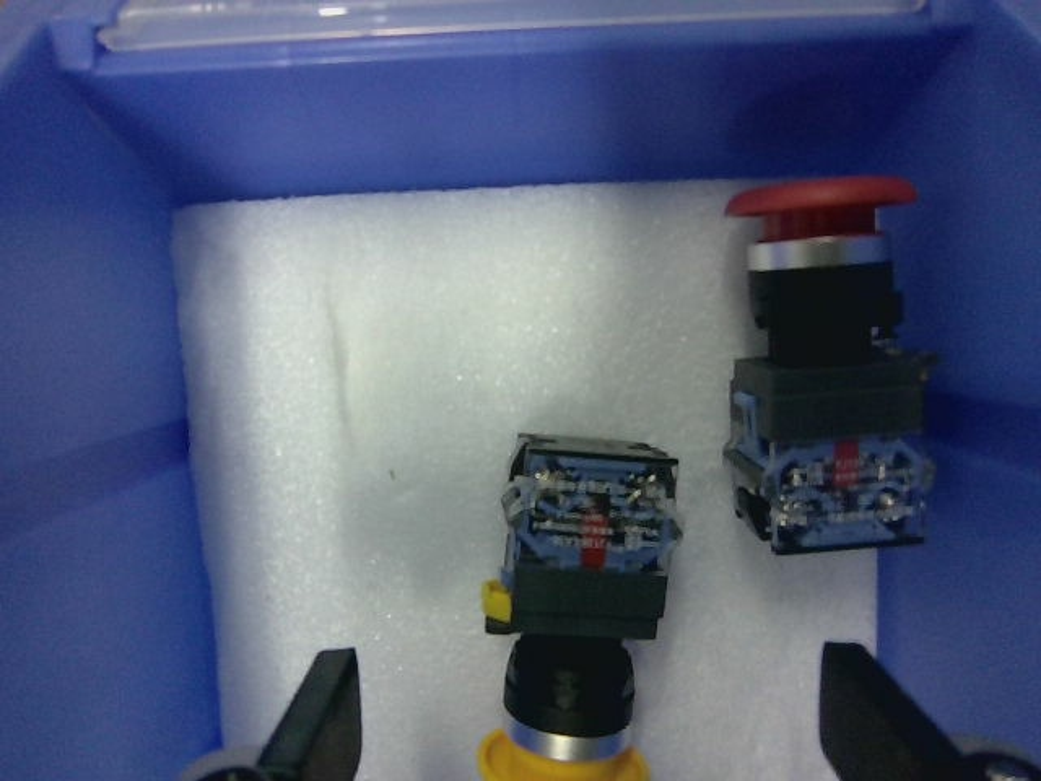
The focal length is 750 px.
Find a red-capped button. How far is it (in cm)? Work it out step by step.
Location: (818, 207)
Edge pixels: (731, 215), (913, 201)
Apparent span = √((913 - 731)² + (215 - 201)²) = 183 px
Real span ≈ 3.7 cm
Distance = focal length × real span / apparent span = 750 × 3.7 / 183 = 15.2 cm
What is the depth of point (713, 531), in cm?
18.5
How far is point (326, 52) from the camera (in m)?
0.144
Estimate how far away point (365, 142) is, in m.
0.169
